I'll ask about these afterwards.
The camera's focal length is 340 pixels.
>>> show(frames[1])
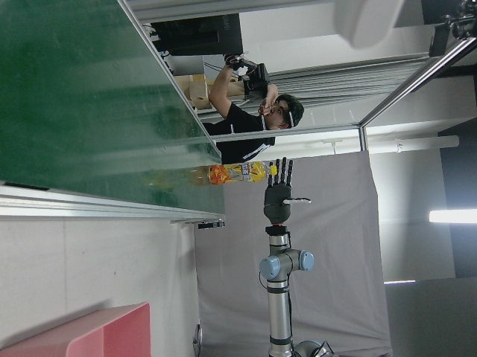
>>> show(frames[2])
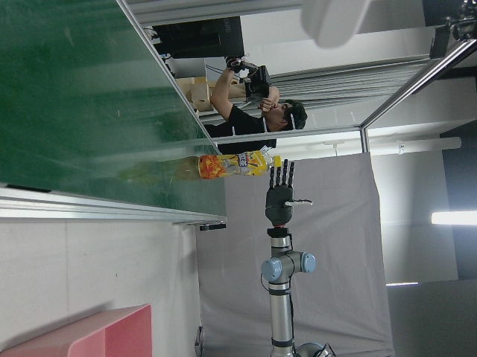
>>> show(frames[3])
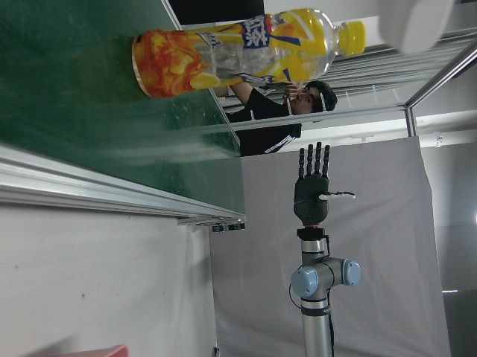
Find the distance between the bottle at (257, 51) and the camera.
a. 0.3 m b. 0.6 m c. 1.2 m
a.

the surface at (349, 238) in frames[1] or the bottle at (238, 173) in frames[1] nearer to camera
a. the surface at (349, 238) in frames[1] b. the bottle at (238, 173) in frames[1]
b.

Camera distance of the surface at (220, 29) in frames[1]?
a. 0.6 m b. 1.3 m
b.

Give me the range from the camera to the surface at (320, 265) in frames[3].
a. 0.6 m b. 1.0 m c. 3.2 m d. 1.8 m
b.

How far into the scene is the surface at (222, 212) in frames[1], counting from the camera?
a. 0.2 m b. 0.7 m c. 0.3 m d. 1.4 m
d.

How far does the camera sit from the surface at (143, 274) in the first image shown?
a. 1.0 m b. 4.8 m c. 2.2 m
a.

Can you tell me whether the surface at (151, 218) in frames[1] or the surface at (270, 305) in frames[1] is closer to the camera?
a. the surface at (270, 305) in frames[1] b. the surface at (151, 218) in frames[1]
b.

